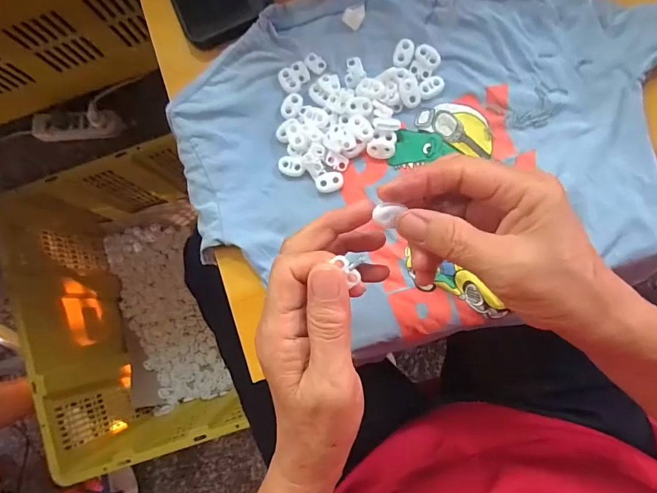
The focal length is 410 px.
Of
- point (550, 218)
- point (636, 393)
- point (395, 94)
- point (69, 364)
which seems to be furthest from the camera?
point (69, 364)

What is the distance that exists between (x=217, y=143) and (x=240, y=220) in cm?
7.0

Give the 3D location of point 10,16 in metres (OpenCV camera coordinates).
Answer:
(-0.515, -0.373, 0.718)

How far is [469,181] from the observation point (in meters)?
0.213

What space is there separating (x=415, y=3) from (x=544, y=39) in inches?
4.35

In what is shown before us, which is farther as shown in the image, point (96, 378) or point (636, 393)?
point (96, 378)

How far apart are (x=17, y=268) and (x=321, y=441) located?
2.275ft

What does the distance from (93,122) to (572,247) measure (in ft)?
3.288

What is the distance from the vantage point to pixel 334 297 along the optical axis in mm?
207

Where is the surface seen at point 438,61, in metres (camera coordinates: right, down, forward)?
(0.092, -0.152, 0.337)

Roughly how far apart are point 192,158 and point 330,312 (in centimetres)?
21.7

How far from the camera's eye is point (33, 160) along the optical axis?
3.184 ft

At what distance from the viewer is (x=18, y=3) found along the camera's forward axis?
703mm

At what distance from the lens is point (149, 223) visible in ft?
2.837

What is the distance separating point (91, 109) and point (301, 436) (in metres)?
0.949

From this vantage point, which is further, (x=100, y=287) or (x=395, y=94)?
(x=100, y=287)

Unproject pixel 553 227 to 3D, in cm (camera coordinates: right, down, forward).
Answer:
(11.3, -1.0, 19.9)

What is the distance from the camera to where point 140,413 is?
85.4cm

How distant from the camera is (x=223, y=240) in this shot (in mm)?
332

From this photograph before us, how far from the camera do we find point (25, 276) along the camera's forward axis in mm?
700

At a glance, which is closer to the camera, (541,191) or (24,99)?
(541,191)

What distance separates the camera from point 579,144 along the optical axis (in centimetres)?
31.6

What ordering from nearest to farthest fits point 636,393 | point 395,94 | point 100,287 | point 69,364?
1. point 636,393
2. point 395,94
3. point 69,364
4. point 100,287
